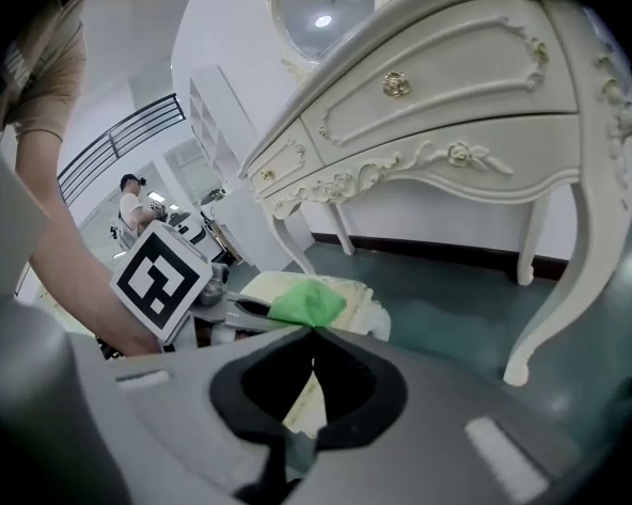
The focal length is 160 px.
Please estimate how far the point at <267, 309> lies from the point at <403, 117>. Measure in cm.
30.3 centimeters

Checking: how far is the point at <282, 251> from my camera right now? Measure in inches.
55.8 inches

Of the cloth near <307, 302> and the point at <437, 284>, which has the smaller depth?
the cloth near <307, 302>

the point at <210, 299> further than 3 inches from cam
yes

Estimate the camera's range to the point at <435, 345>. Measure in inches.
17.9 inches

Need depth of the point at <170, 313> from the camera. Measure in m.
0.086 meters

